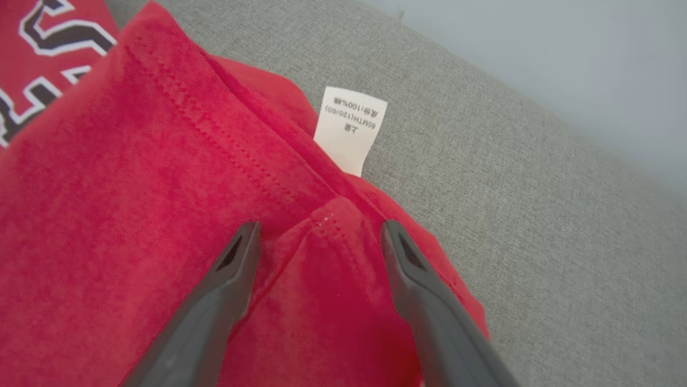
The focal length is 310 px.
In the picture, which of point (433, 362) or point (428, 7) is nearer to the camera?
point (433, 362)

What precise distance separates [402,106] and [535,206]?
8.7cm

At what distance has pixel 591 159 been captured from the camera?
0.18 metres

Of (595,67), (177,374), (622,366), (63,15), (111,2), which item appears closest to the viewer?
(177,374)

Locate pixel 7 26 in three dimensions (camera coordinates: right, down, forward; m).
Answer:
(-0.125, -0.063, 0.104)

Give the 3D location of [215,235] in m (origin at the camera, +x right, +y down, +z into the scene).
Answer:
(-0.047, 0.015, 0.107)

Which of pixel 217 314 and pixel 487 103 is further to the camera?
pixel 487 103

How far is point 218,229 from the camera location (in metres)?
0.11

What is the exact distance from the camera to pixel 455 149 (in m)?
0.17

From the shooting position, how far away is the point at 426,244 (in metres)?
0.13

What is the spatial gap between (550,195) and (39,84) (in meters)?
0.23

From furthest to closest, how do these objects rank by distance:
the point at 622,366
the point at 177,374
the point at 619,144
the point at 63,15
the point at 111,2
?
the point at 619,144 > the point at 111,2 > the point at 622,366 > the point at 63,15 > the point at 177,374

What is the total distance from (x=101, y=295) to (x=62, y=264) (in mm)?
16

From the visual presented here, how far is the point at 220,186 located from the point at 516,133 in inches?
6.49

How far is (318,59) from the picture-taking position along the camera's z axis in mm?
176

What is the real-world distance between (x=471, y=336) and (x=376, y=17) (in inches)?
8.09

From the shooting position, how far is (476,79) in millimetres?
199

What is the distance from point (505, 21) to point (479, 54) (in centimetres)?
3.8

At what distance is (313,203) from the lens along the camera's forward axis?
11.5 cm

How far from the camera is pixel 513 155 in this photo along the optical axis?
0.17 metres

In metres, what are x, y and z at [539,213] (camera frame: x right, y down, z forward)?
(0.101, 0.010, 0.157)

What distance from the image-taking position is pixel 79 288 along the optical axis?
0.291 feet

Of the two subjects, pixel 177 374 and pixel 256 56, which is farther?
pixel 256 56
